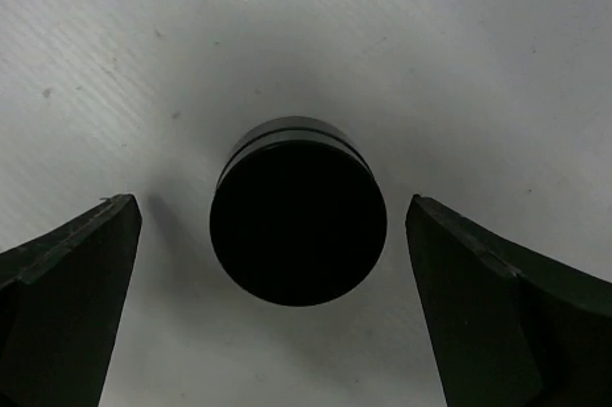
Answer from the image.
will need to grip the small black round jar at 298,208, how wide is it 4.5 cm
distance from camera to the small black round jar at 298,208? 13.3 cm
